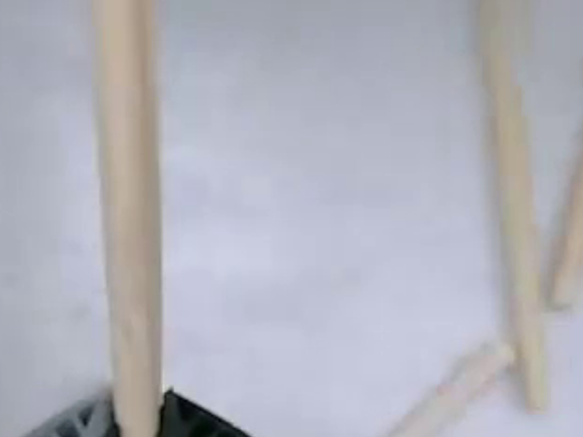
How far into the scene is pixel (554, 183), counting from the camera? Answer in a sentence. The depth is 7.1 inches.
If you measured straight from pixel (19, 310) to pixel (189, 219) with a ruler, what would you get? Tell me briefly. Around 1.8 inches.
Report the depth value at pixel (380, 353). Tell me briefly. 7.6 inches from the camera.
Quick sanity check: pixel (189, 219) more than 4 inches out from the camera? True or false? true
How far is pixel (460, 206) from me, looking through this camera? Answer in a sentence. I'd estimate 7.2 inches.
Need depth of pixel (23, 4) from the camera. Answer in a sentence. It's about 6.5 inches away.
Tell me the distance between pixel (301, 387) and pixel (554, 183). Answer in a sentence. My estimate is 2.7 inches.
